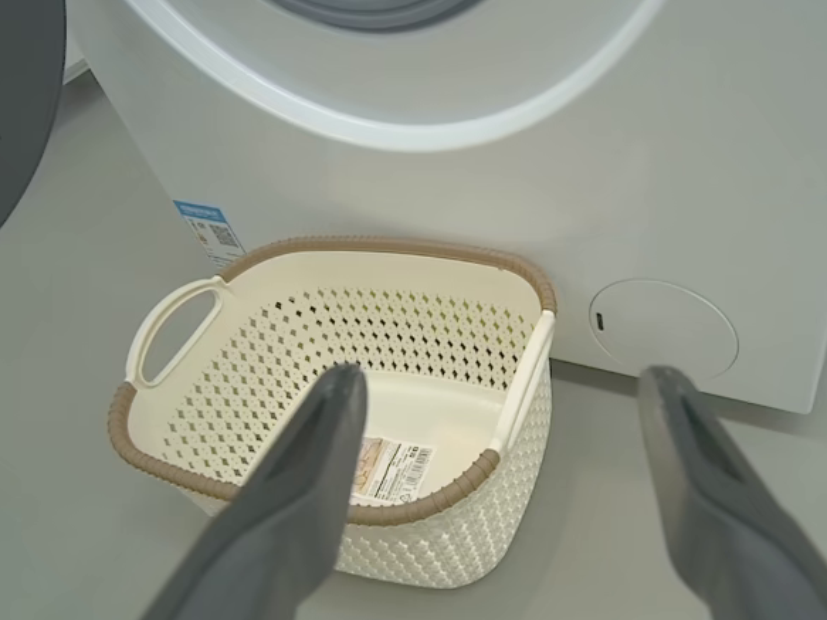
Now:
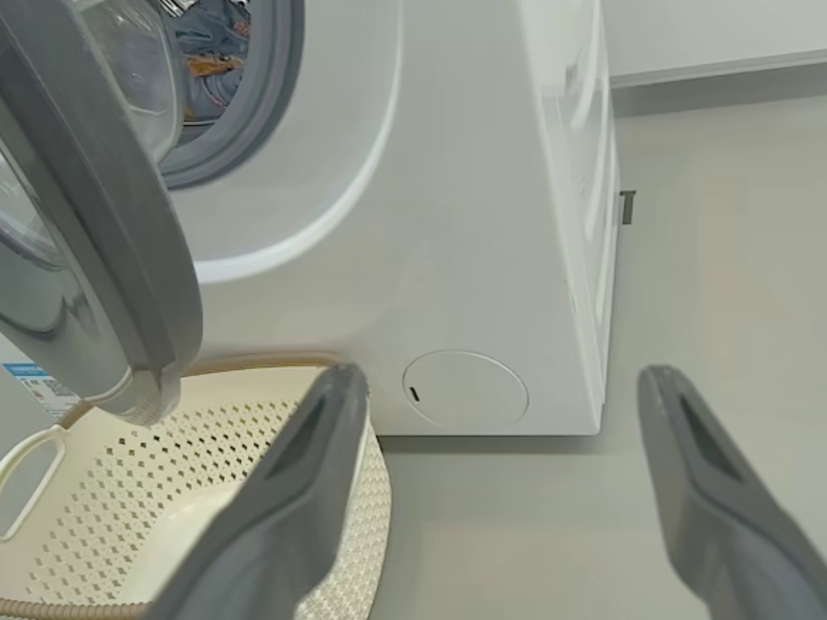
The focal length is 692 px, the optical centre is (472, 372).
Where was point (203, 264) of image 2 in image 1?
[394, 128]
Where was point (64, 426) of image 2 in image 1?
[225, 278]
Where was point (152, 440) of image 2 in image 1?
[308, 310]
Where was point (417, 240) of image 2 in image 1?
[659, 139]
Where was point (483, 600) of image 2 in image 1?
[630, 568]
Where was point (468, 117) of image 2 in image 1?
out of view
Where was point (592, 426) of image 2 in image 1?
[805, 402]
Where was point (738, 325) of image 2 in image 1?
out of view
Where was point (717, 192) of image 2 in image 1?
out of view
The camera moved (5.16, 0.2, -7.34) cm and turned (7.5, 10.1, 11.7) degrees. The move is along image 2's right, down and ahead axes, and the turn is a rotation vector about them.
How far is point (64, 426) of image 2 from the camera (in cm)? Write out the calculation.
Same point in image 1: (225, 278)
Lens distortion: small
Corrected for the turn = (225, 278) rotated by (-7.5, -10.1, -11.7) degrees = (73, 434)
Shift in x = 73 - 64 = 9 px, too small to triangulate
Depth: about 60.8 cm
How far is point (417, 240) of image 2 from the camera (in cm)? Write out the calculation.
Same point in image 1: (659, 139)
Lens distortion: small
Corrected for the turn = (659, 139) rotated by (-7.5, -10.1, -11.7) degrees = (491, 222)
Shift in x = 491 - 417 = 74 px
Pixels from centre = 491 - 472 = 19 px
Depth = (focal length * move right - pixels from centre * move ahead) / shift = (692 * 5.16 - 19 * (-7.34)) / 74 = (3570.72 - (-139.46)) / 74 = 3710.18 / 74 = 50.1 cm
